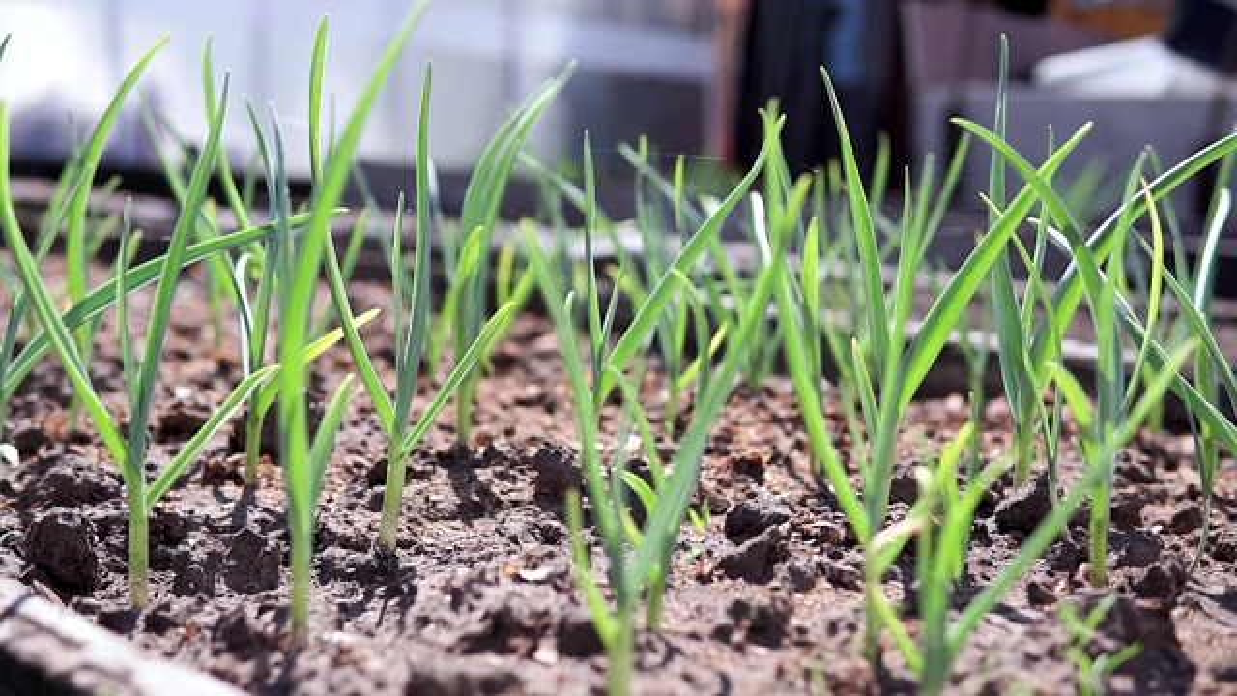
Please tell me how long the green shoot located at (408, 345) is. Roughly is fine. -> roughly 7 inches
